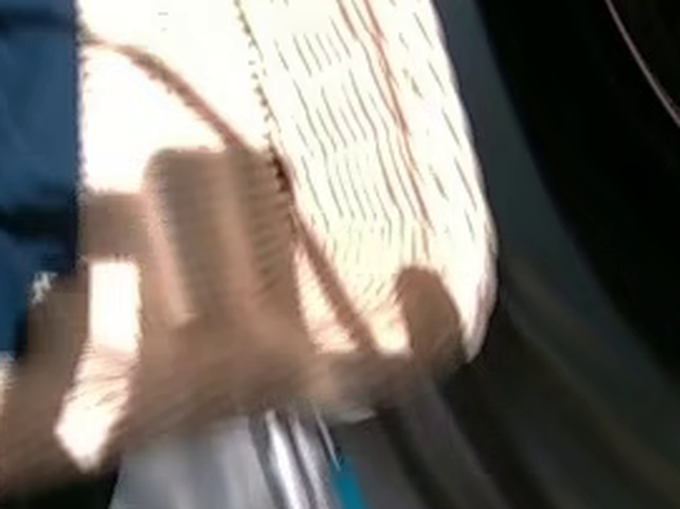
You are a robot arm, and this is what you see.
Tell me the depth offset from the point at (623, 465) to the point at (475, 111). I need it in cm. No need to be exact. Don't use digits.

Six centimetres.

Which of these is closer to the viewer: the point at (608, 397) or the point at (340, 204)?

The point at (608, 397).

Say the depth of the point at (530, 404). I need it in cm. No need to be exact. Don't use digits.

Twenty-nine centimetres.

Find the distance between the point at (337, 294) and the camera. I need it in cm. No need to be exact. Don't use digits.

Twenty-nine centimetres.

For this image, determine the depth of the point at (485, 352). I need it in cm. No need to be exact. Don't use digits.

Thirty centimetres.

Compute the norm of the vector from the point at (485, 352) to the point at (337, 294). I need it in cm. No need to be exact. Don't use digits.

Five centimetres.

